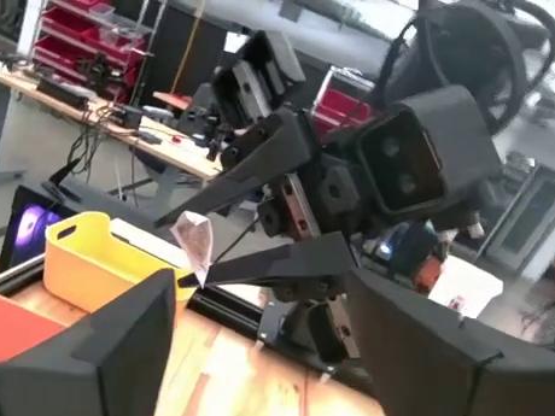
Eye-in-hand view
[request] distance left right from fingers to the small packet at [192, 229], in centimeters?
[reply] Left by 2.4 centimeters
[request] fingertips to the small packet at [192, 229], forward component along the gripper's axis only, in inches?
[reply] ~1.7 inches
